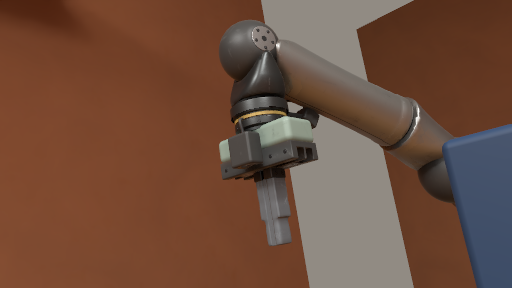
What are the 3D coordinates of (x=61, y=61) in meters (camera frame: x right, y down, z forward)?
(-0.617, -0.262, 1.325)

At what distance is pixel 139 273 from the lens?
4.350ft

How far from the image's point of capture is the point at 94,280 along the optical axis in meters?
1.220

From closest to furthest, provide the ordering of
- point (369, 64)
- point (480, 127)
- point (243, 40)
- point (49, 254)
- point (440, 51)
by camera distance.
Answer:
point (243, 40) < point (49, 254) < point (480, 127) < point (440, 51) < point (369, 64)

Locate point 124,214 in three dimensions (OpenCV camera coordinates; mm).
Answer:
(-422, 226, 1342)

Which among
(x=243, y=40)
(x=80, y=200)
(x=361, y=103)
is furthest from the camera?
(x=80, y=200)

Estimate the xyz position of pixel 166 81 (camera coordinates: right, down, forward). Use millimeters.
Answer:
(-345, -241, 1613)

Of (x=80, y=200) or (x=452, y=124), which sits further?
(x=452, y=124)

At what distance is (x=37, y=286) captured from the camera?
110.9 centimetres

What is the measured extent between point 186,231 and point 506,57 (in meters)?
3.016

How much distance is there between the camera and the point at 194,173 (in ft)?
5.226

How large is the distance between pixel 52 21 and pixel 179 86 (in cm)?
49.8

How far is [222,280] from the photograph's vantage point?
5.100 feet

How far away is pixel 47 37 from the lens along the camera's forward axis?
4.307ft

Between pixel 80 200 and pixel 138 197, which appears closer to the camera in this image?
pixel 80 200

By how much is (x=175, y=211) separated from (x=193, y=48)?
703 mm

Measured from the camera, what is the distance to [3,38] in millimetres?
1215

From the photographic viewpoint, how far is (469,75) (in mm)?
3463

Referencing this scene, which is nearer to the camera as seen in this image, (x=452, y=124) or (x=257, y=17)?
(x=257, y=17)

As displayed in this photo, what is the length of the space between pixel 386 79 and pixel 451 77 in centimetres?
59.2

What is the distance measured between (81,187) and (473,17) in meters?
3.422

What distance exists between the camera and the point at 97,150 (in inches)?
52.50

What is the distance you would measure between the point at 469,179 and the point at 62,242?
128.1cm
